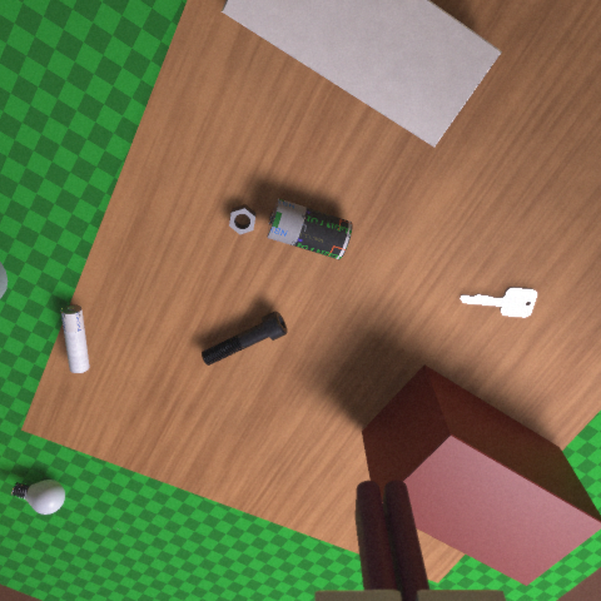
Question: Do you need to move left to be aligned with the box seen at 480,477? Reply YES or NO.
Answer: NO.

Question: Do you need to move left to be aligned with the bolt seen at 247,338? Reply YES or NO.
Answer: YES.

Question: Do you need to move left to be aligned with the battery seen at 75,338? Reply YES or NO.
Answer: YES.

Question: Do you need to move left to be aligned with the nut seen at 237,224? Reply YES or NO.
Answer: YES.

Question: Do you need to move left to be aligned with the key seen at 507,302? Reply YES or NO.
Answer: NO.

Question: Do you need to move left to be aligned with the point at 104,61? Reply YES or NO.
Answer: YES.

